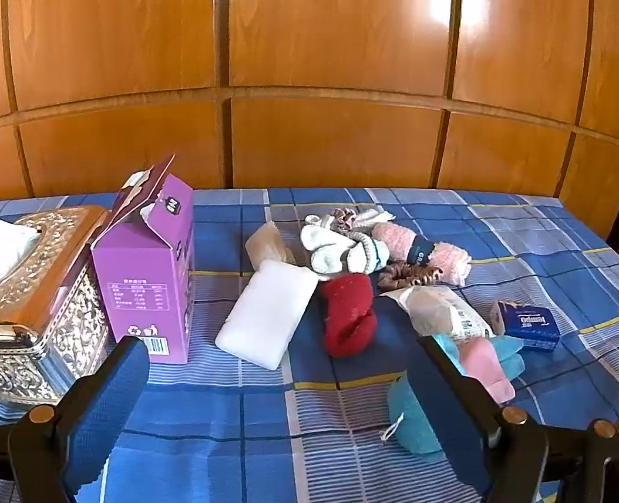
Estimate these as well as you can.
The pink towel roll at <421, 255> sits 16.2 inches from the camera.
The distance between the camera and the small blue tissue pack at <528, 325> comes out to 12.5 inches.
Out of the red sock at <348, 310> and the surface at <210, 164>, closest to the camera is the red sock at <348, 310>.
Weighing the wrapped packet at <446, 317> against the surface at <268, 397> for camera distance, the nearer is the surface at <268, 397>.
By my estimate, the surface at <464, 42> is 20.5 inches from the camera.
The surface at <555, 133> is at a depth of 25.6 inches.
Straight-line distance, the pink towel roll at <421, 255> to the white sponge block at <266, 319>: 8.1 inches.
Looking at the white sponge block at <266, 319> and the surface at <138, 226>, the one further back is the white sponge block at <266, 319>.
